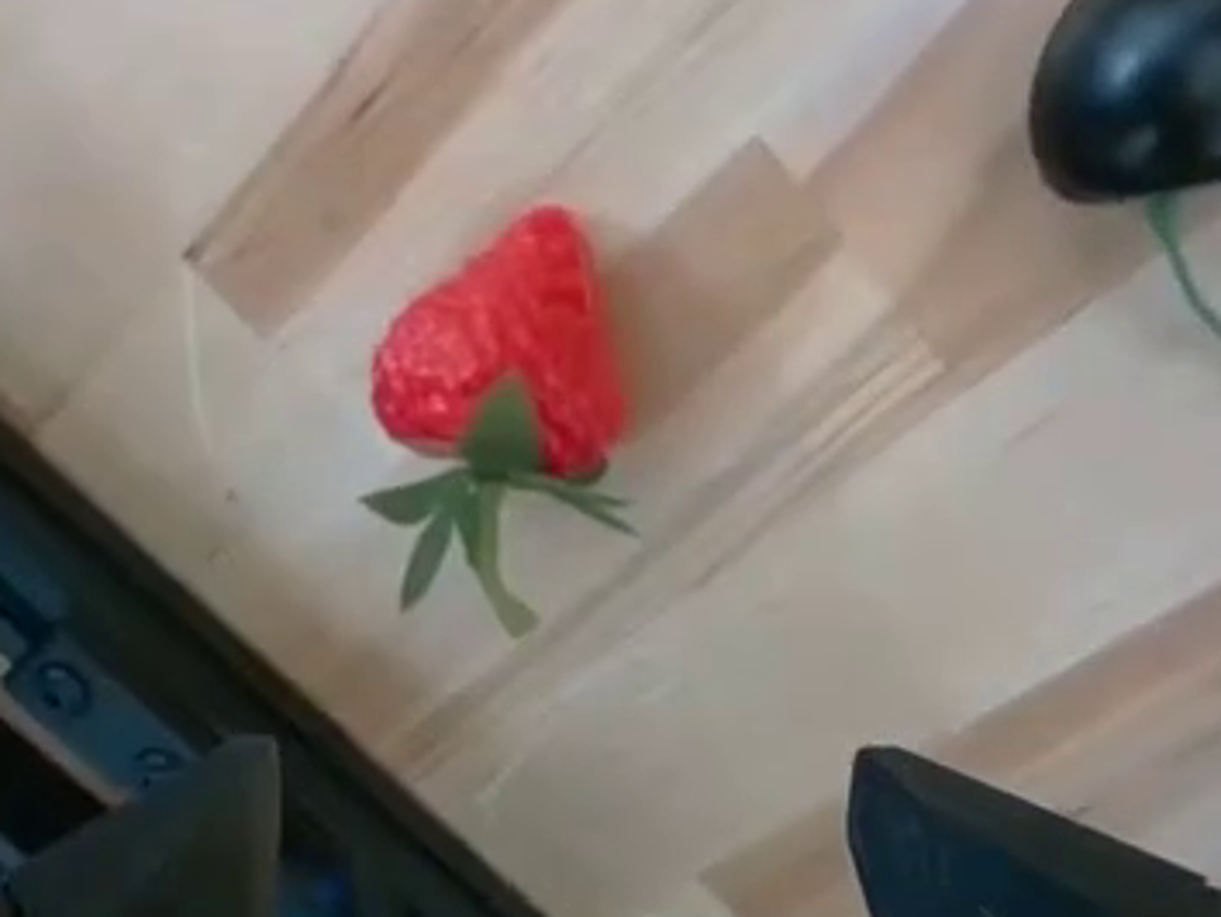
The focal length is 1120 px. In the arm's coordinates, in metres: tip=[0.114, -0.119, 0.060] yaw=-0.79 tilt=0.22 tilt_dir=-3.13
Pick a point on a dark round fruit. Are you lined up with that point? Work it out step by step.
Dark round fruit: at (1170, 67)
Where the gripper would land: (603, 500)
Gap right in the picture ≈ 0.056 m
Gap up in the picture ≈ 0.062 m
Picture right, in the arm's axes = (cos(yaw), sin(yaw)) = (cos(-0.79), sin(-0.79)) = (0.704, -0.710)
Picture up, in the arm's axes = (-sin(yaw), cos(yaw)) = (0.710, 0.704)
Move = gap right · picture right + gap up · picture up = 0.056 · (0.704, -0.710) + 0.062 · (0.710, 0.704) = (0.083, 0.004) m
New position = tip + move = (0.114, -0.119) + (0.083, 0.004) = (0.197, -0.115) m
Length of the move = √(0.083² + 0.004²) = 0.083 m
Lined up (within 0.02 m)? 0.083 ≥ 0.02, so no
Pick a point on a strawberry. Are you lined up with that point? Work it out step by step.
Strawberry: at (498, 387)
Where the gripper would land: (603, 500)
Gap right in the picture ≈ -0.012 m
Gap up in the picture ≈ 0.026 m
Picture right, in the arm's axes = (cos(yaw), sin(yaw)) = (cos(-0.79), sin(-0.79)) = (0.704, -0.710)
Picture up, in the arm's axes = (-sin(yaw), cos(yaw)) = (0.710, 0.704)
Move = gap right · picture right + gap up · picture up = -0.012 · (0.704, -0.710) + 0.026 · (0.710, 0.704) = (0.010, 0.027) m
New position = tip + move = (0.114, -0.119) + (0.010, 0.027) = (0.124, -0.092) m
Length of the move = √(0.010² + 0.027²) = 0.029 m
Lined up (within 0.02 m)? 0.029 ≥ 0.02, so no
